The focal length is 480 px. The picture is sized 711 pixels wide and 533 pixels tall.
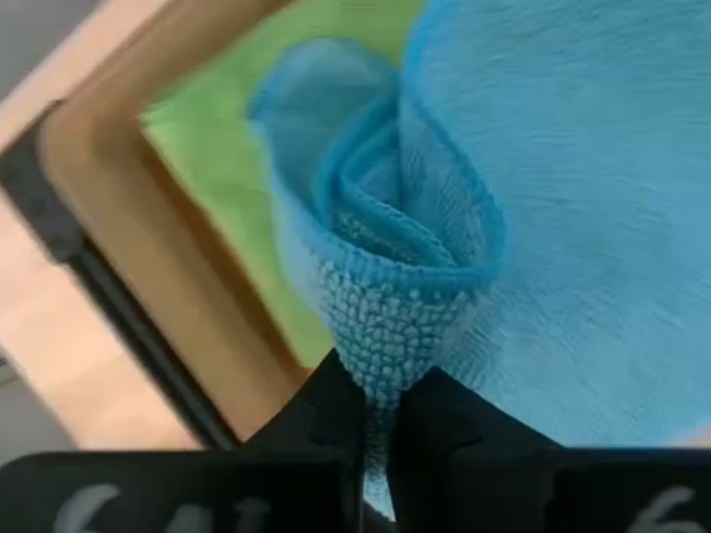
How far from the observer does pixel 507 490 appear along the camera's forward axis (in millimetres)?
45

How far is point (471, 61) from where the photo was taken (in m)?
0.163

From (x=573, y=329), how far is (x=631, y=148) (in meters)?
0.066

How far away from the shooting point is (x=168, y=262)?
0.211 meters

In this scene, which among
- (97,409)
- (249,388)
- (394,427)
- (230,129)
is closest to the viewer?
(394,427)

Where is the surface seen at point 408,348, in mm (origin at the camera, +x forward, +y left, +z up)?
(81, -9, -14)

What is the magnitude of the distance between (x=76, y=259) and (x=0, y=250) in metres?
0.076

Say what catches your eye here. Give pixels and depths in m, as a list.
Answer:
- sky blue towel (394,348): 0.081 m
- lime green towel (221,141): 0.195 m

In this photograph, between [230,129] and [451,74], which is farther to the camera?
[230,129]

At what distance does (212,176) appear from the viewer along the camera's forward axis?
20.2cm

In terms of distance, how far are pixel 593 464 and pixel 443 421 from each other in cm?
3.2

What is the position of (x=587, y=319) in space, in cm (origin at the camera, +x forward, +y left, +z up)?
(18.1, -8.5, -1.9)

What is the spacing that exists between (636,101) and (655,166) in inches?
0.93

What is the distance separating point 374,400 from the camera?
0.270 ft

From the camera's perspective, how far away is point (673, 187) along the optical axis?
175 millimetres

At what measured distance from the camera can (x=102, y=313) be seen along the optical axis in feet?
0.816

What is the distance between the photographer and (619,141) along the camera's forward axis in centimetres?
17.2

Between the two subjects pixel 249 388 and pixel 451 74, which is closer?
pixel 451 74
